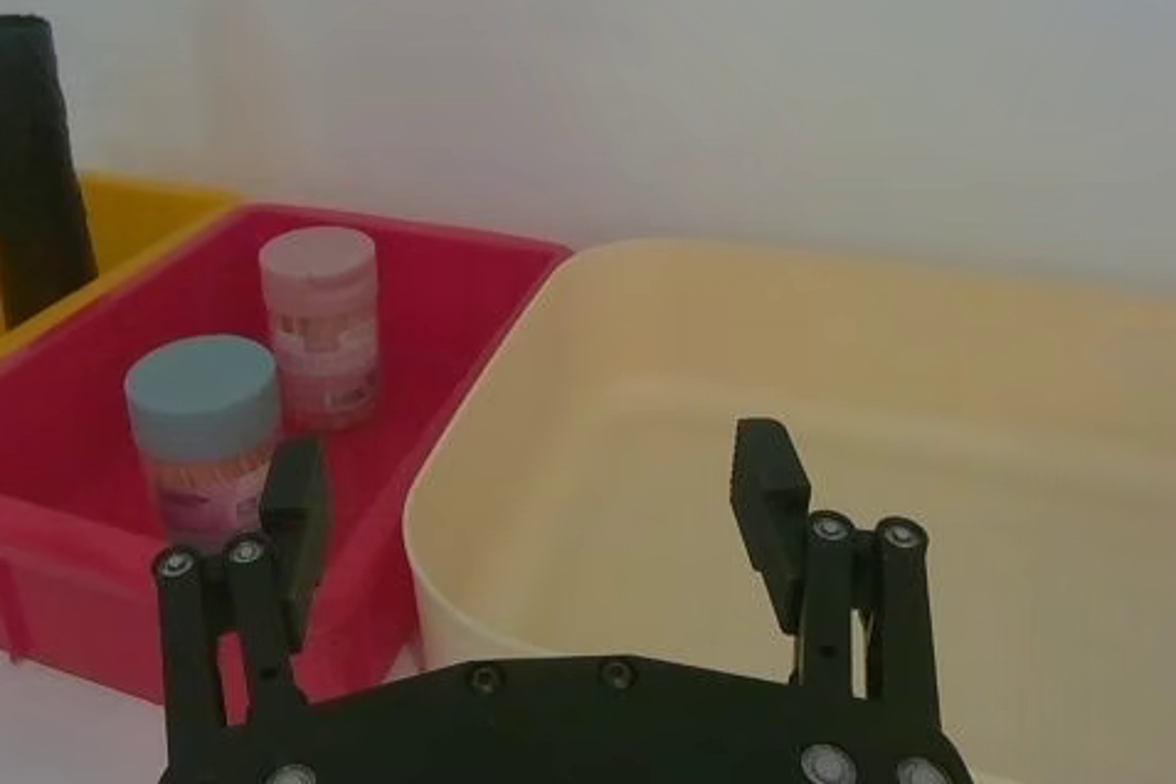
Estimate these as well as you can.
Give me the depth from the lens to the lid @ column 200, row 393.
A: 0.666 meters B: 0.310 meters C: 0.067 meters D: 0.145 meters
B

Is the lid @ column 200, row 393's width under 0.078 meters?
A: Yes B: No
A

